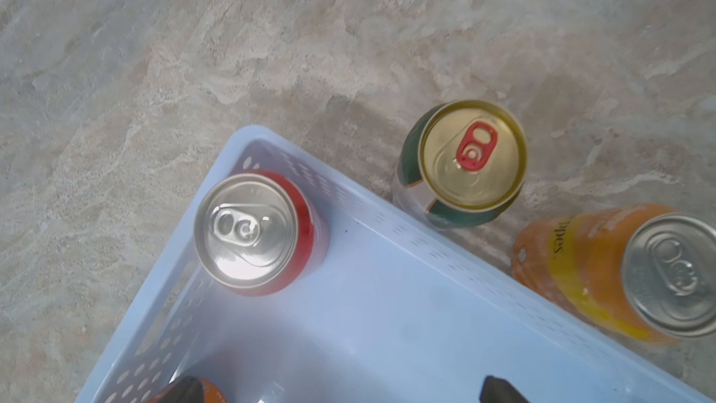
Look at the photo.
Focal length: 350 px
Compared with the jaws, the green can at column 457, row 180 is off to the right.
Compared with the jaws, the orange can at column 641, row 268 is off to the right.
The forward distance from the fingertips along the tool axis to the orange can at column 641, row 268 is 7.1 cm.
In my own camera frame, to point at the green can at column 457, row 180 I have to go up.
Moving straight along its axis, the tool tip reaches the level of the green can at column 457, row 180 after 9.8 cm.
